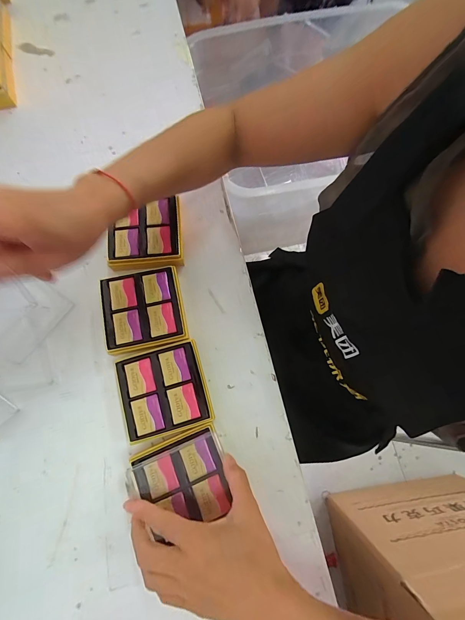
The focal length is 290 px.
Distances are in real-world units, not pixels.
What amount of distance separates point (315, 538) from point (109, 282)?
1.274 feet

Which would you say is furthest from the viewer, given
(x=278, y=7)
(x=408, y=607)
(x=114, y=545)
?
(x=278, y=7)

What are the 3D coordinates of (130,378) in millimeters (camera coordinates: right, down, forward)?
(-120, 80, 338)

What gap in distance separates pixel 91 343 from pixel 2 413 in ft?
0.414

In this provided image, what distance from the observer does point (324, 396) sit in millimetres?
495

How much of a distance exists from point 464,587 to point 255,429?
57.6 centimetres

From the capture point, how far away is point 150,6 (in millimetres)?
543

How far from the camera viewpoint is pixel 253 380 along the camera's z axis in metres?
0.367

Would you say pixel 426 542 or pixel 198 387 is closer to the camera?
pixel 198 387

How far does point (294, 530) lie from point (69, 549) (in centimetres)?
25.0

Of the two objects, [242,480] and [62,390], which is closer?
[242,480]

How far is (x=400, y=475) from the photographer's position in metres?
1.035

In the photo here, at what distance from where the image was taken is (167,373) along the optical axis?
339 mm

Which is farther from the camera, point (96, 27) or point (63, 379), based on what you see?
point (96, 27)

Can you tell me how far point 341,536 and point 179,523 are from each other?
930 mm

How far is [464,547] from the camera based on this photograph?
0.643 metres

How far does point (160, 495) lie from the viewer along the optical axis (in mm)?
307

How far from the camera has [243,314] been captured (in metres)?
0.388

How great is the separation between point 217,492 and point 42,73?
689 millimetres

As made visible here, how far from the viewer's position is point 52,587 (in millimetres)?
311

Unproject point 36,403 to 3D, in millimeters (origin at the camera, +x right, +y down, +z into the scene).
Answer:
(-238, 114, 352)

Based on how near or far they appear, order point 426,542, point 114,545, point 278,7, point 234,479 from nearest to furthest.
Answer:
point 234,479
point 114,545
point 426,542
point 278,7

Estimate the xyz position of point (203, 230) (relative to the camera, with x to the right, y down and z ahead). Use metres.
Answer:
(-0.042, -0.117, 0.425)
